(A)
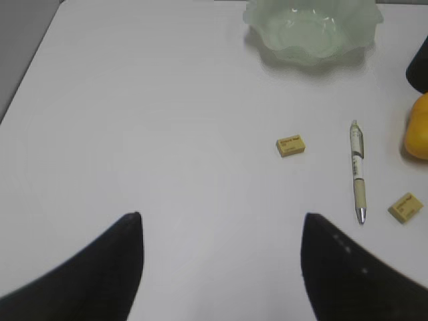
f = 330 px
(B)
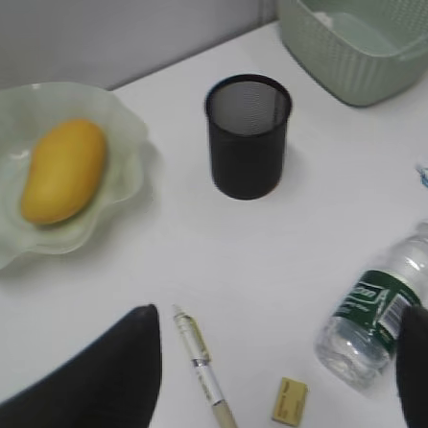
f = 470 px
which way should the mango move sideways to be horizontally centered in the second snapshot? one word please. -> right
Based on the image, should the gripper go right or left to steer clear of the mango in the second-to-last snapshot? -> left
